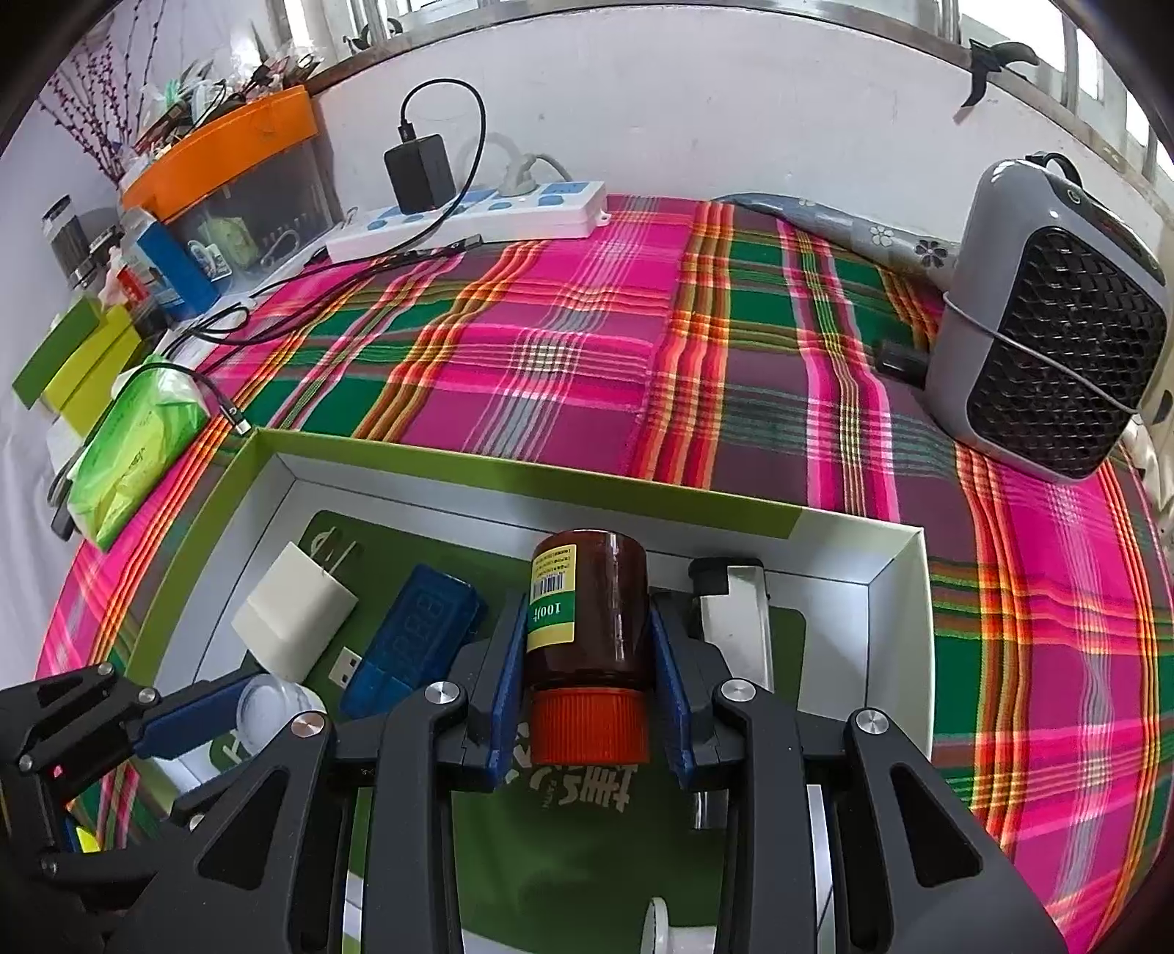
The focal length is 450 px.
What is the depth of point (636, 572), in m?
0.109
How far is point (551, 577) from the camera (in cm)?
10.6
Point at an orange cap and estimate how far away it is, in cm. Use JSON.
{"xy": [585, 723], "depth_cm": 8.9}
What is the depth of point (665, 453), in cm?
16.7
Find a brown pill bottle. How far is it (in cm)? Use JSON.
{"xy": [588, 643], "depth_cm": 9.4}
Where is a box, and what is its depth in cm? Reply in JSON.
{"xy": [853, 577], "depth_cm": 12.1}
